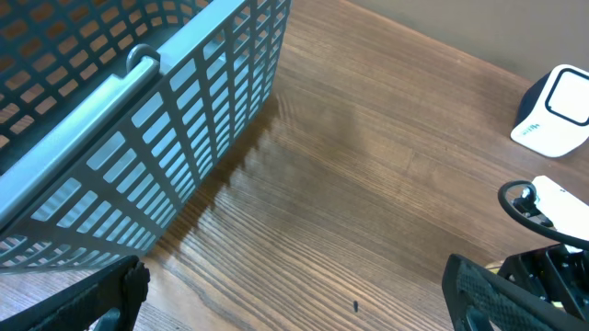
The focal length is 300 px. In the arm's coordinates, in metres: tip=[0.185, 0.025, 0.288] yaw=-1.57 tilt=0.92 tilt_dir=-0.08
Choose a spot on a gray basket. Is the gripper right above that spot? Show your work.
Gray basket: pixel (101, 184)
Where the gripper would land: (266, 302)
Offset right in the image ≈ -0.117 m
Offset up in the image ≈ 0.062 m
Image right, in the arm's axes = (cos(yaw), sin(yaw)) = (cos(-1.57), sin(-1.57)) = (0.001, -1.000)
Image up, in the arm's axes = (-sin(yaw), cos(yaw)) = (1.000, 0.001)
Move = offset right × image right + offset up × image up = -0.117 × (0.001, -1.000) + 0.062 × (1.000, 0.001) = (0.062, 0.117) m
New position = tip + move = (0.185, 0.025) + (0.062, 0.117) = (0.247, 0.142) m
Distance to move = √(0.062² + 0.117²) = 0.132 m
Lined up (within 0.02 m)? 0.132 ≥ 0.02, so no
